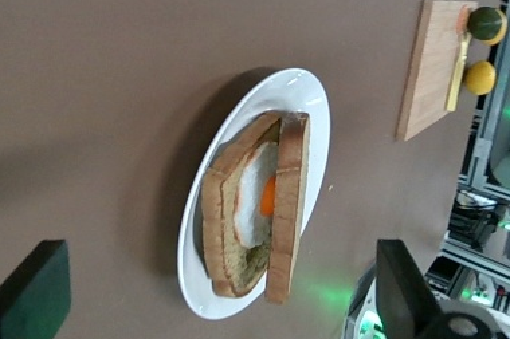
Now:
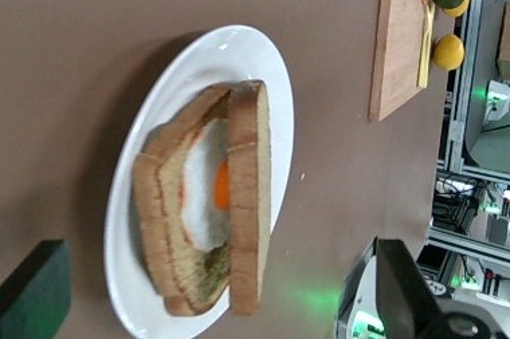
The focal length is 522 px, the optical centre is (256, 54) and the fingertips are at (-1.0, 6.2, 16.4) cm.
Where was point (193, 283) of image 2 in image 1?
[237, 272]
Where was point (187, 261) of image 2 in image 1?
[234, 255]
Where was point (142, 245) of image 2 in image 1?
[202, 239]
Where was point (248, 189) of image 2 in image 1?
[290, 204]
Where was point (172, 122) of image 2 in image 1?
[233, 142]
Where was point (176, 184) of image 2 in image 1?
[233, 194]
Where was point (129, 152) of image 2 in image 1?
[202, 168]
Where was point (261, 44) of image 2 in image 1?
[309, 84]
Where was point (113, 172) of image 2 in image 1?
[191, 184]
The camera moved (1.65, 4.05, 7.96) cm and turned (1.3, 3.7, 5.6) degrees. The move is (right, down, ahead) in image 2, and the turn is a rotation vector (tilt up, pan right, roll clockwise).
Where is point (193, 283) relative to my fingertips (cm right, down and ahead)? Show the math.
Match in image 1: (237, 272)
Lens distortion: small
Corrected for the turn = (237, 272) rotated by (-1.3, -3.7, -5.6) degrees = (225, 289)
Shift in x = 225 - 193 = 32 px
Pixels from centre = 225 - 256 = -31 px
Depth = (focal length * move right - pixels from centre * move ahead) / shift = (522 * 1.65 - (-31) * 7.96) / 32 = (861.3 - (-246.76)) / 32 = 1108.06 / 32 = 34.6 cm
Right of the camera ≈ -4.2 cm
Down from the camera ≈ 15.4 cm
Offset = (right, down, depth) - fingertips = (-4.2, 15.4, 34.6) - (-1.0, 6.2, 16.4) = (-3.2, 9.2, 18.2) cm
If I closed now, would that point be between the fingertips? no
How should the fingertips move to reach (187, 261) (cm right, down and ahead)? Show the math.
Match in image 1: (234, 255)
Lens distortion: small
Corrected for the turn = (234, 255) rotated by (-1.3, -3.7, -5.6) degrees = (220, 272)
Shift in x = 220 - 187 = 33 px
Pixels from centre = 220 - 256 = -36 px
Depth = (focal length * move right - pixels from centre * move ahead) / shift = (522 * 1.65 - (-36) * 7.96) / 33 = (861.3 - (-286.56)) / 33 = 1147.86 / 33 = 34.8 cm
Right of the camera ≈ -4.7 cm
Down from the camera ≈ 14.0 cm
Offset = (right, down, depth) - fingertips = (-4.7, 14.0, 34.8) - (-1.0, 6.2, 16.4) = (-3.7, 7.8, 18.4) cm
If I closed now, would that point be between the fingertips? no
